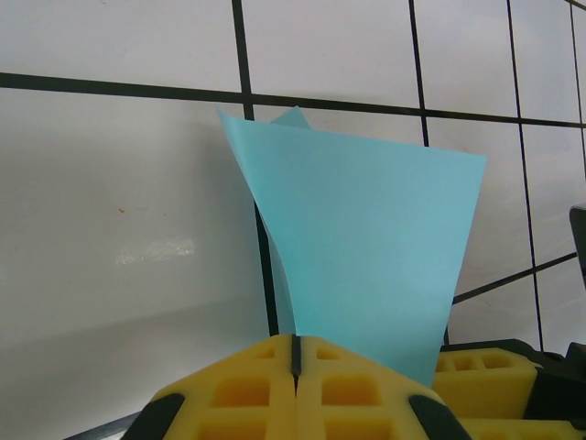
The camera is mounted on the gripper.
**Say how far point (516, 355) is from point (378, 280). Use centimetres. Just the number.**
6.9

**Which one is less deep in the scene, point (503, 246) or point (557, 197)?**
point (503, 246)

**Taking depth into account, what's the distance between point (137, 361) and point (135, 237) (centimetres)? Just the number.**
3.8

**How far do you reckon point (161, 43) is from point (503, 246) (centimetres)? Just the number.**
21.5

